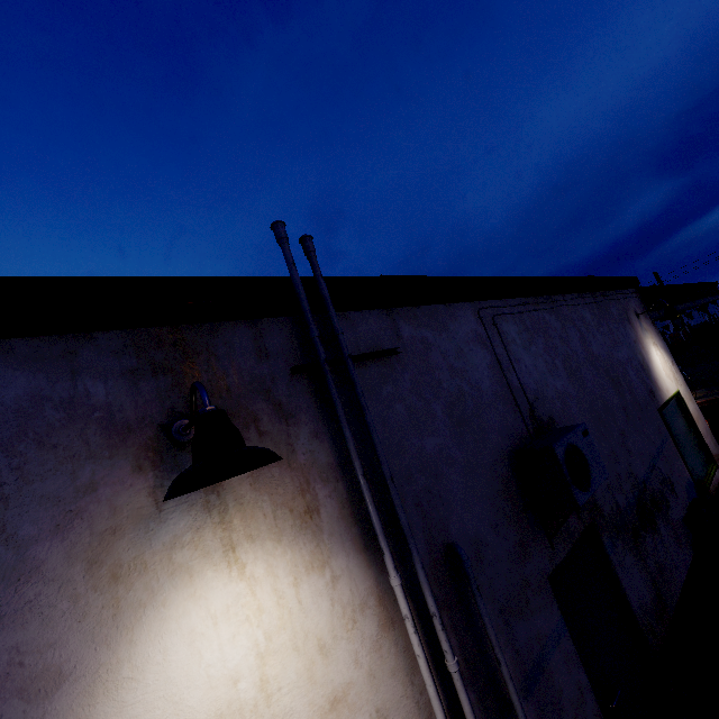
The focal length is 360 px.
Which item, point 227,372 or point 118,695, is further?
point 227,372

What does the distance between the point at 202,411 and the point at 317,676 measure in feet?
4.97

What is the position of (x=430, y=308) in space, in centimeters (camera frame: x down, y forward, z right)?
(-49, 347, 69)

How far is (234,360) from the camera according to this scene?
2164 mm

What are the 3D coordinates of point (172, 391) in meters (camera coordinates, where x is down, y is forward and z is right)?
(0.17, 1.91, -0.99)

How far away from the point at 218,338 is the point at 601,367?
553cm

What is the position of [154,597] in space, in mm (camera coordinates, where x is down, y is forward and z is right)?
(1046, 1582, -902)

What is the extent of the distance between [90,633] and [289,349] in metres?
1.63

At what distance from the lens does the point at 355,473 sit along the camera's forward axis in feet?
7.45

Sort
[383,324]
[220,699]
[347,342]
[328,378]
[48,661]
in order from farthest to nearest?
1. [383,324]
2. [347,342]
3. [328,378]
4. [220,699]
5. [48,661]

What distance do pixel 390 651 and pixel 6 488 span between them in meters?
2.09

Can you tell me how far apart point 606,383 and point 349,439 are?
4754 mm

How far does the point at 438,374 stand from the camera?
320cm

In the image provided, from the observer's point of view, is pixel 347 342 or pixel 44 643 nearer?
pixel 44 643

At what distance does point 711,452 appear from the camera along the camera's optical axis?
712 centimetres

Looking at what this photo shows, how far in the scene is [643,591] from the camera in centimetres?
389

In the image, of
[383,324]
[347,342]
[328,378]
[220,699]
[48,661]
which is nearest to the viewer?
[48,661]

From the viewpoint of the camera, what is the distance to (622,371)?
5.86m

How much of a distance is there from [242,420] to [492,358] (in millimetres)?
2717

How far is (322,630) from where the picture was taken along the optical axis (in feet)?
6.32

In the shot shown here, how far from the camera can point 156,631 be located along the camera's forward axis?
155 centimetres

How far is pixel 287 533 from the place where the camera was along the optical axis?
6.54 feet

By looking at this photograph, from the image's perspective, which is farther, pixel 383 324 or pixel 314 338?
pixel 383 324
